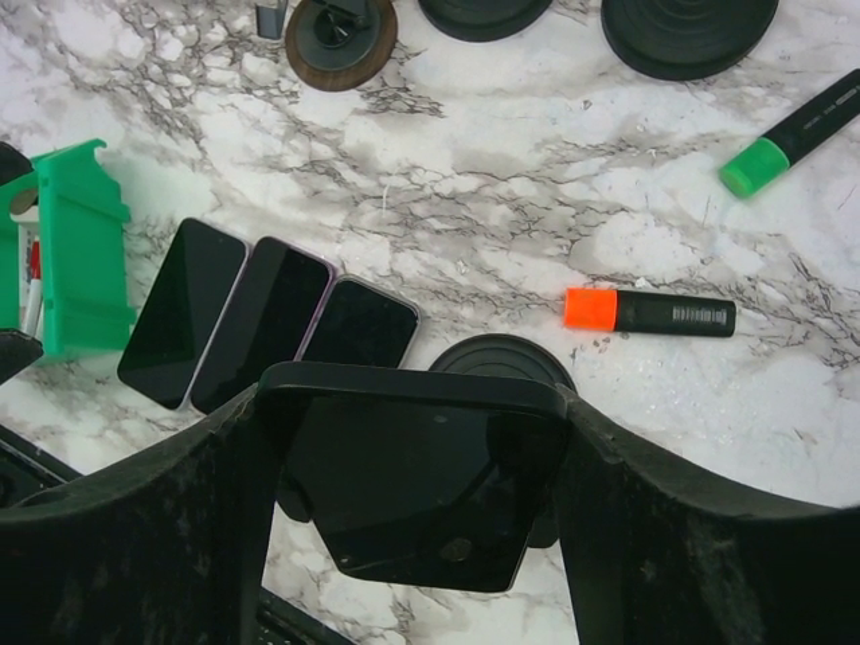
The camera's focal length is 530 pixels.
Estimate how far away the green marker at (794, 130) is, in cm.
34.0
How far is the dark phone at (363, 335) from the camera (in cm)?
40.0
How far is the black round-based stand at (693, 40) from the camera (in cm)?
33.6
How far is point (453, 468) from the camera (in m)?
0.13
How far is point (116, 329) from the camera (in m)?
0.41
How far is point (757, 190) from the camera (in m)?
0.33
